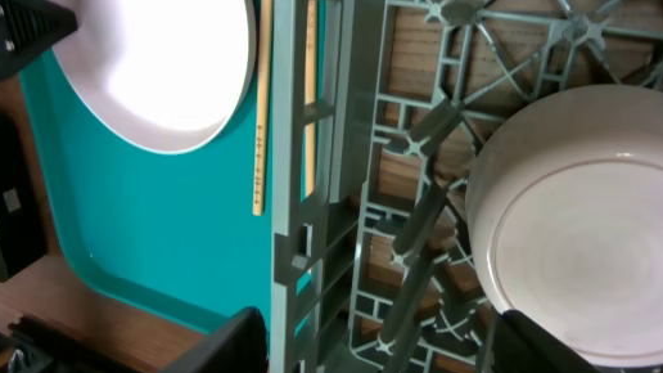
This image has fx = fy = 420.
Relative to the jaws, the side-to-side position of the tray located at (165, 237) is 7.8 in left.
Ignoring sideways offset, the bowl located at (618, 230) is ahead of the fingertips along the tool axis by 2.1 in.
The camera is separated from the tray located at (165, 237) by 14.9 in.
